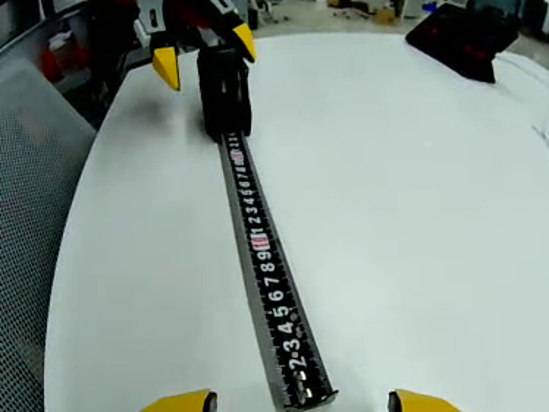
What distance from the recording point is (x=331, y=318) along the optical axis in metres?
0.162

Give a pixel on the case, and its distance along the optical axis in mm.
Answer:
(225,103), 274 mm

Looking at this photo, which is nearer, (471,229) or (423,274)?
(423,274)

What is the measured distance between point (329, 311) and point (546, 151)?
355mm

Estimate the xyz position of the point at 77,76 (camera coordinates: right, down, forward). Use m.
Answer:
(-0.753, -0.507, 0.936)

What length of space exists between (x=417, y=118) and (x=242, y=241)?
0.245 m

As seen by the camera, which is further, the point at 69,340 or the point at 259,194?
the point at 259,194

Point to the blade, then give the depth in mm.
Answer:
(262, 269), 177 mm

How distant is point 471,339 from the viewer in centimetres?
14.3

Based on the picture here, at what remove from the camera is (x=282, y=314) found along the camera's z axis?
0.154m

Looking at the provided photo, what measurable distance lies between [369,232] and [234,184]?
4.14 inches

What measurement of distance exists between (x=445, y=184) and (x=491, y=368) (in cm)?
15.8

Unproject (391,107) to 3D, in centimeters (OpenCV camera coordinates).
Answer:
(13.2, -11.7, 33.1)

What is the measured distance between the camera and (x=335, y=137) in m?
0.288

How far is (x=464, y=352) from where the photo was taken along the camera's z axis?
5.43 inches

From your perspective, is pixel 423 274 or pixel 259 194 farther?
pixel 259 194

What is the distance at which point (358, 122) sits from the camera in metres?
0.306

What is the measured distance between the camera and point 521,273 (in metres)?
0.168

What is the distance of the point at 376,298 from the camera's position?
0.169 metres
